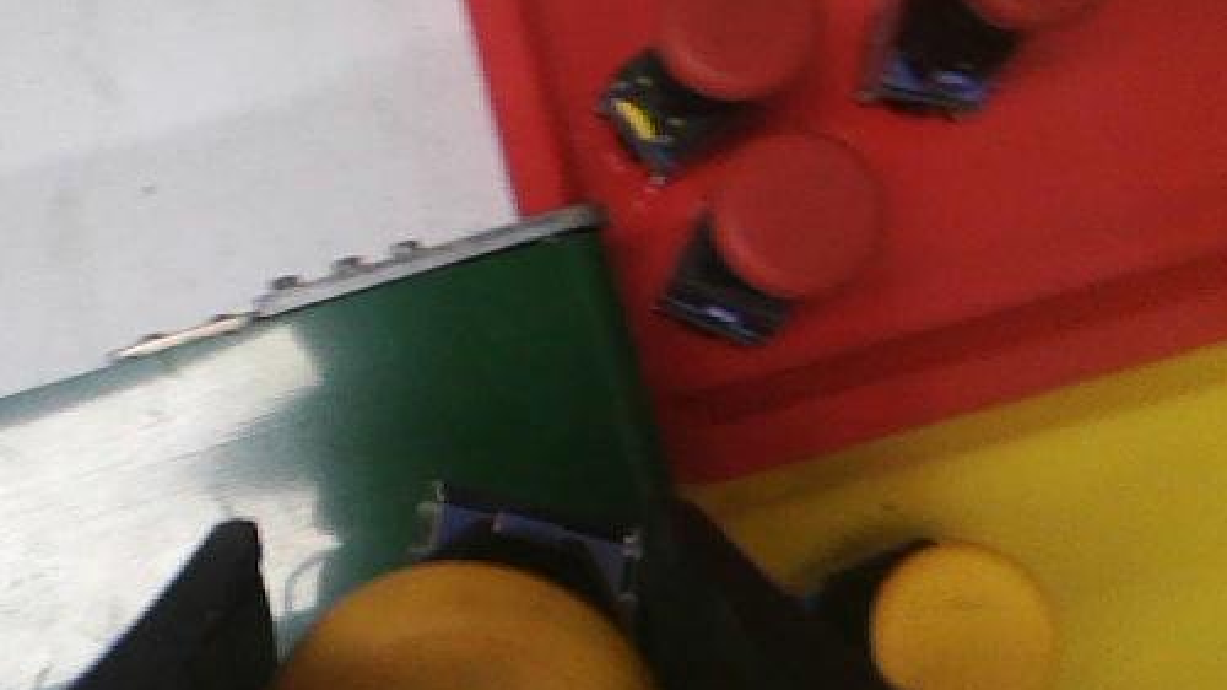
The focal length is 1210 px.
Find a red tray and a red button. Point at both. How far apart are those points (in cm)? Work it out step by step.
Red tray: pixel (1058, 246), depth: about 33.7 cm
Red button: pixel (742, 11), depth: about 27.0 cm
Difference in the image plane: about 11.5 cm
Depth difference = 33.7 - 27.0 = 6.7 cm
Total distance = sqrt(difference in the image plane^2 + depth difference^2) = sqrt(11.5^2 + 6.7^2) = 13.3 cm
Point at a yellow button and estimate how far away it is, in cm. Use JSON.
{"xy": [968, 639], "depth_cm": 24.7}
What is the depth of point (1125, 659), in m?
0.317
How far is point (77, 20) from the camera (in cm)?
35.0
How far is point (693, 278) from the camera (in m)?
0.298
